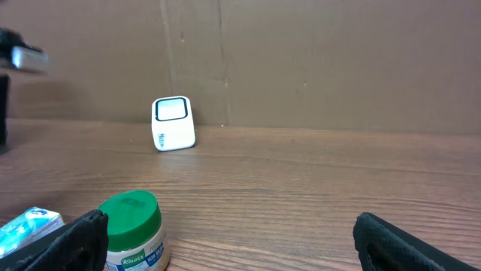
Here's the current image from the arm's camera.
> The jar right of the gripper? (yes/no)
No
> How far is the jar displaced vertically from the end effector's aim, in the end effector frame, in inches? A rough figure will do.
5 inches down
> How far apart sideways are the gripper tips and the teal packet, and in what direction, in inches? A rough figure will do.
11 inches left
